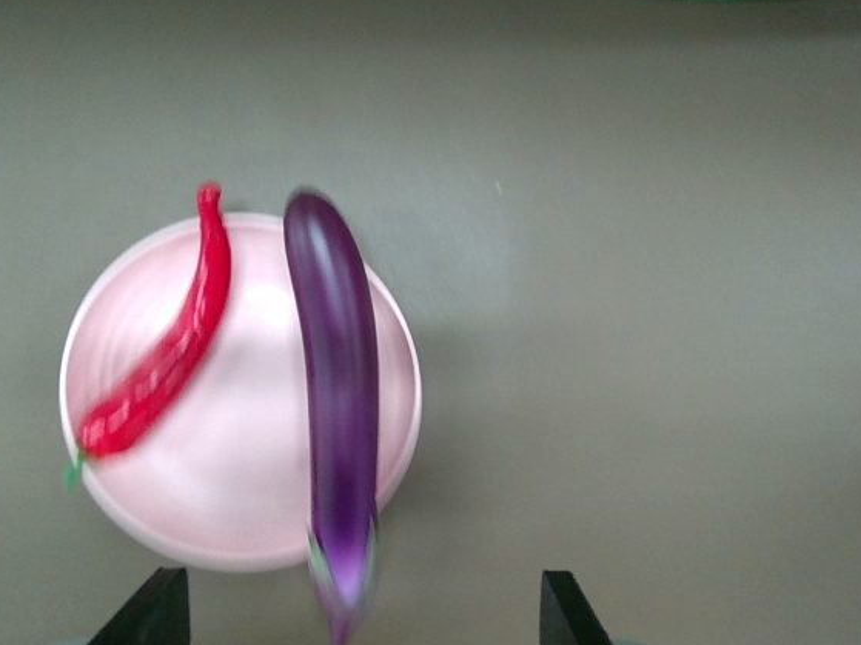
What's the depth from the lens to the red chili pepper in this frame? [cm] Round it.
33 cm
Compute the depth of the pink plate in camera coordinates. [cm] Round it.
35 cm
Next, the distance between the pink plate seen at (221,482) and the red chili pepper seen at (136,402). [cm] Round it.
7 cm
